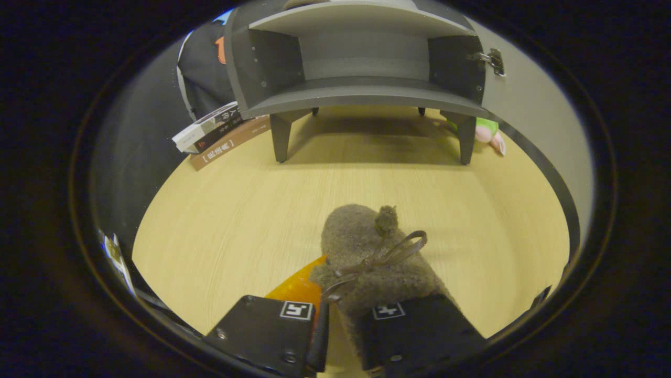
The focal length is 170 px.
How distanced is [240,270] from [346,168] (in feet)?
0.771

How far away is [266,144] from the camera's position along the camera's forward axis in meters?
0.376

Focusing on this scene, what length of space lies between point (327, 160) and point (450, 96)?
0.855ft

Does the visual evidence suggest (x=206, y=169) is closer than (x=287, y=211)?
No

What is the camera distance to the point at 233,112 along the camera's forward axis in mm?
347

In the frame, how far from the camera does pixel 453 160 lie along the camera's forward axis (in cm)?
27.3

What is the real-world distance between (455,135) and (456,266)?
38.2cm

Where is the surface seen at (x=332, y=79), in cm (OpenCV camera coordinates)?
(-2.0, -30.4, 31.8)

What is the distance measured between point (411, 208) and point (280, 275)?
0.182 metres

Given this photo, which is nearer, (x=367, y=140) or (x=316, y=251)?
(x=316, y=251)

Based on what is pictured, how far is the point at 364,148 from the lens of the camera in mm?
320

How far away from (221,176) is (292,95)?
24.3cm

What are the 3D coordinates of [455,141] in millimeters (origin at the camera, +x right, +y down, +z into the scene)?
(279, -137, 323)

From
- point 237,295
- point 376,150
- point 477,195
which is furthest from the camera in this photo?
point 376,150

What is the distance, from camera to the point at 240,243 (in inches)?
7.05

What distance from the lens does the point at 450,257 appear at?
0.470 ft

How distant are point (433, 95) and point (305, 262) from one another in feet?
1.002

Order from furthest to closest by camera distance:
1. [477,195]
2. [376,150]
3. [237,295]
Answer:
1. [376,150]
2. [477,195]
3. [237,295]

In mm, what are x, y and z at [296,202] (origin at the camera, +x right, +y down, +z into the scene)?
(-61, 19, 229)

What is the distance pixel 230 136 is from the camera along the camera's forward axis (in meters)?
0.364

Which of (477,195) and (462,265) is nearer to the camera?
(462,265)

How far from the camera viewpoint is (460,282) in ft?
0.384

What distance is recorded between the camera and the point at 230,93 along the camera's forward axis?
19.54 inches
